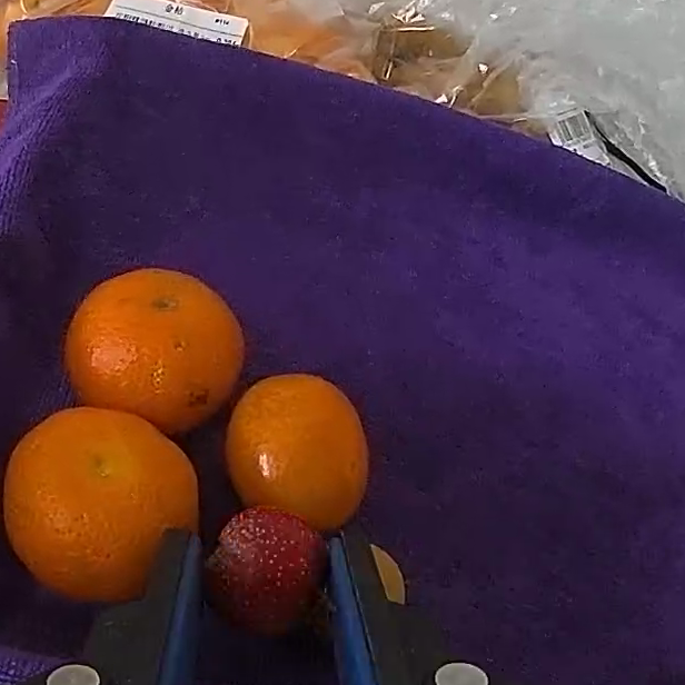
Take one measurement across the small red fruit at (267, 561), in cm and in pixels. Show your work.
Physical size ≈ 2.3 cm
Edges: (239, 626), (289, 514)
Apparent size = √((289 - 239)² + (626 - 514)²) = 123 px
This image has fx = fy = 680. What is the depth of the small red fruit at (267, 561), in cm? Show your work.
Distance = focal length × physical size / apparent size = 680 × 2.3 / 123 = 12.7 cm
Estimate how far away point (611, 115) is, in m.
0.258
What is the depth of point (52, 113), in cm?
17.7
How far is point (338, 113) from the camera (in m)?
0.223
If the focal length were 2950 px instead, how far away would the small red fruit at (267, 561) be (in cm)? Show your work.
Distance = focal length × physical size / apparent size = 2950 × 2.3 / 123 = 55.2 cm
